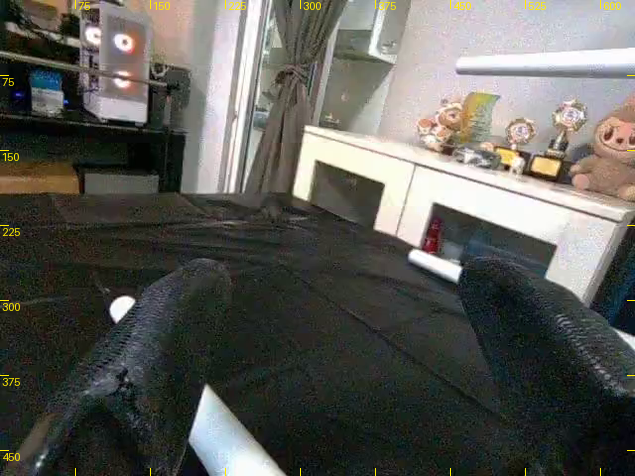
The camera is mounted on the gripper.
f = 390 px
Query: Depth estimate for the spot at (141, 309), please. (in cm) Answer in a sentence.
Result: The depth of the spot at (141, 309) is 7.1 cm.
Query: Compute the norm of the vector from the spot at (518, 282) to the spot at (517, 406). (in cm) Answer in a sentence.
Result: A string stretched from the spot at (518, 282) to the spot at (517, 406) would measure 2.5 cm.
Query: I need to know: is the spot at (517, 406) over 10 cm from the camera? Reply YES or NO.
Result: NO
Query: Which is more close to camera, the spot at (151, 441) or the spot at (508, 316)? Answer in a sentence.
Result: Of the spot at (151, 441) and the spot at (508, 316), the lower depth value goes to the spot at (151, 441).
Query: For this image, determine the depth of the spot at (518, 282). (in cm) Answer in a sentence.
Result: The estimated depth of the spot at (518, 282) from the camera is 8.1 cm.
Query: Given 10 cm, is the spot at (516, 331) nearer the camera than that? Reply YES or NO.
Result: YES
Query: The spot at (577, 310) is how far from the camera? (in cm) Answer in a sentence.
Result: The camera is separated from the spot at (577, 310) by 7.2 cm.
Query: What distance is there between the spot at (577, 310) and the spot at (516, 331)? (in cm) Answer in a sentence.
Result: The estimated distance from the spot at (516, 331) to the spot at (577, 310) is 1.2 cm.
